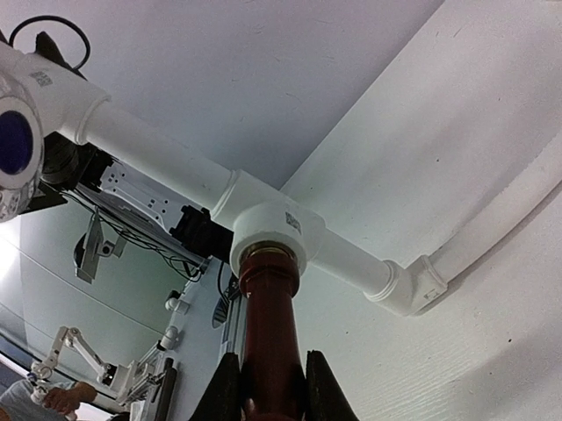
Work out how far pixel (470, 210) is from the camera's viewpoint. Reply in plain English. It's about 22.1 cm away.
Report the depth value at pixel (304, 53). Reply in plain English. Somewhere near 55.6 cm.
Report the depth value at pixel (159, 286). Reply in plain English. It's 159.0 cm away.
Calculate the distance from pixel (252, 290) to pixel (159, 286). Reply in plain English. Straight line: 164.7 cm.
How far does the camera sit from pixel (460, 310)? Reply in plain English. It's roughly 18.3 cm from the lens.
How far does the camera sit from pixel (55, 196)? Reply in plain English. Roughly 83.6 cm from the viewpoint.
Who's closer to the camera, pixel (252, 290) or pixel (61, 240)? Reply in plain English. It looks like pixel (252, 290) is nearer.
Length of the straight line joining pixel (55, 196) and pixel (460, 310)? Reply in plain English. 109.6 cm or so.
